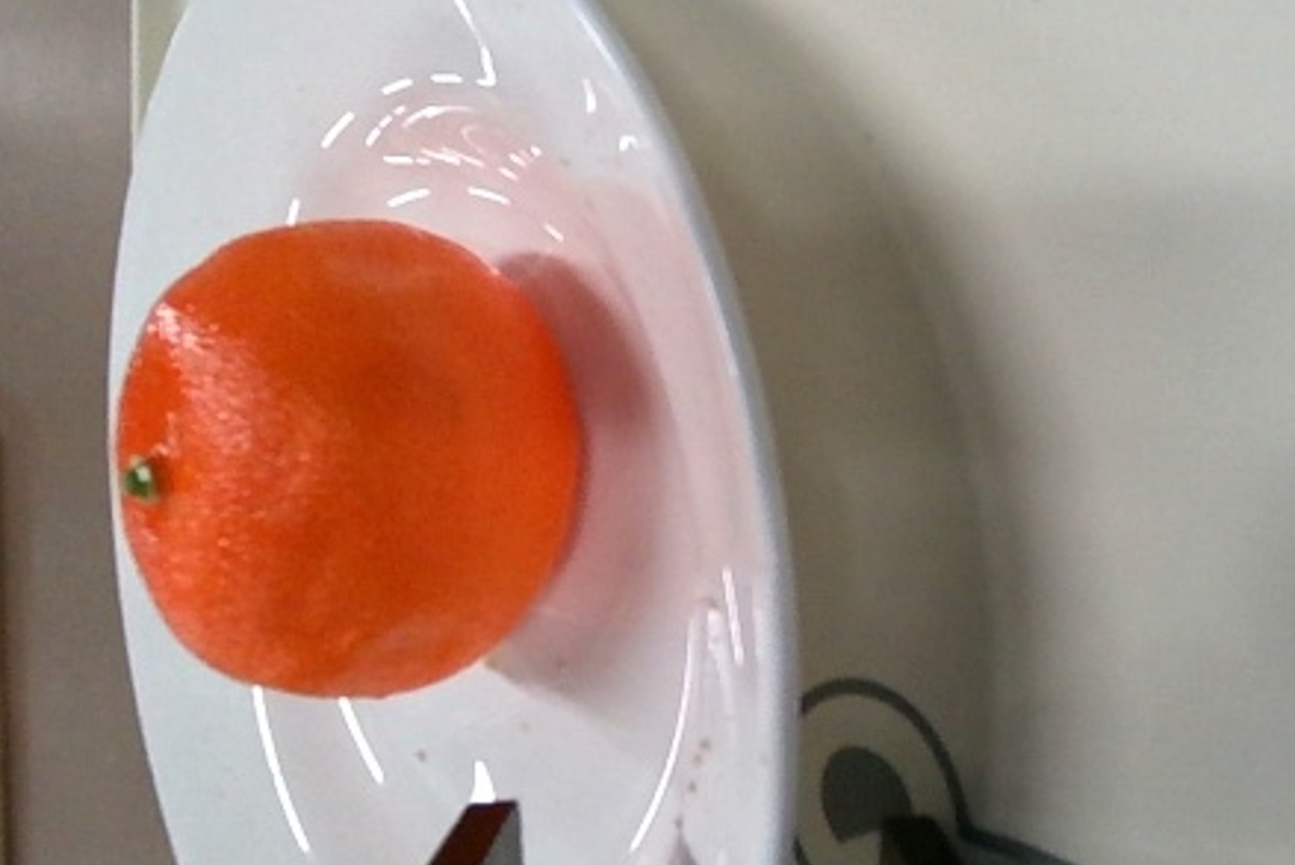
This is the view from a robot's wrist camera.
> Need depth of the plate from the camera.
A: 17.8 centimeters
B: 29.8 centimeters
A
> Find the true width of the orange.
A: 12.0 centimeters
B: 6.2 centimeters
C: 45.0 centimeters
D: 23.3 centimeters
B
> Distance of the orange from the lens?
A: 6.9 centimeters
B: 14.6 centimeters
B
